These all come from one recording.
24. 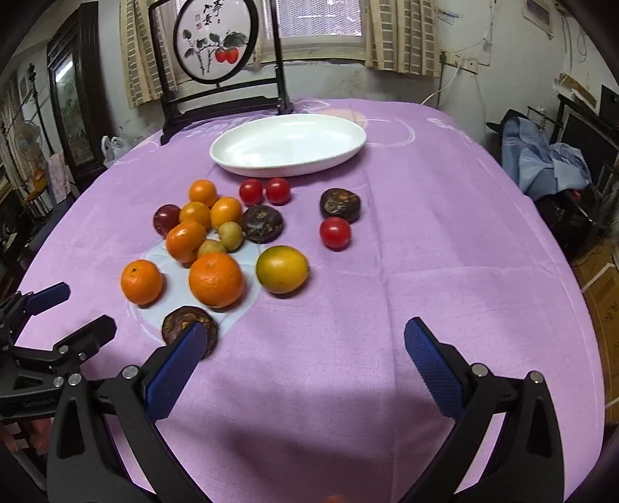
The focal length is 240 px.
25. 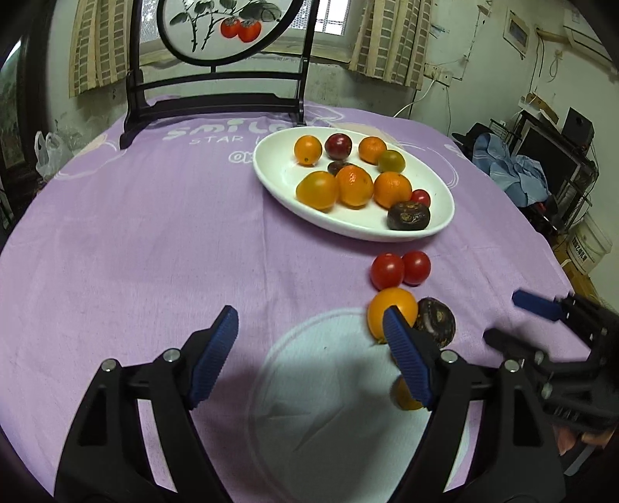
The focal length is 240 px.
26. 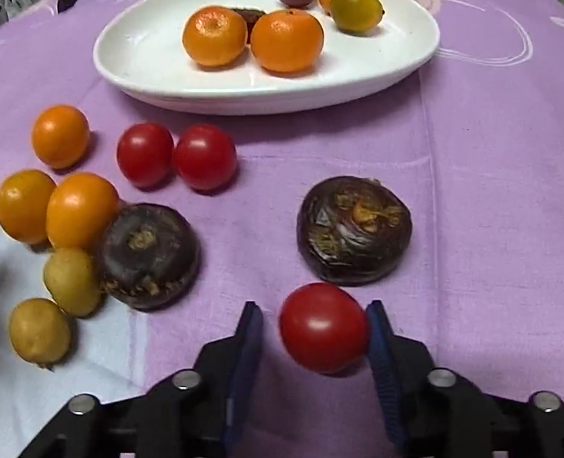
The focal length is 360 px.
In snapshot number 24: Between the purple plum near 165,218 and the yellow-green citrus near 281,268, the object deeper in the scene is the purple plum.
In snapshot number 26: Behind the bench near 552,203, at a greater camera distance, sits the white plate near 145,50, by 10.0 centimetres.
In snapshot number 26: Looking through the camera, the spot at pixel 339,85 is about 15.8 centimetres away.
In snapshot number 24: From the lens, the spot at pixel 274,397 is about 13.5 centimetres away.
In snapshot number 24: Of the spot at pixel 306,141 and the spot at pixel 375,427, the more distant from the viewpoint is the spot at pixel 306,141.
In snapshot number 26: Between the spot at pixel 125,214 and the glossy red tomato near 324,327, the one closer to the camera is the glossy red tomato near 324,327.
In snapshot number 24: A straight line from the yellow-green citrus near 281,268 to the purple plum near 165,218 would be 16.1 centimetres long.
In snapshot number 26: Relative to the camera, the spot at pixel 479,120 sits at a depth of 18.5 centimetres.
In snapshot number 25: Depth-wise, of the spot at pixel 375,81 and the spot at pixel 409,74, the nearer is the spot at pixel 409,74.
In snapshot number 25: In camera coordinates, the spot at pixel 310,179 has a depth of 21.9 centimetres.
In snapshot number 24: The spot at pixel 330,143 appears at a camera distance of 38.1 centimetres.
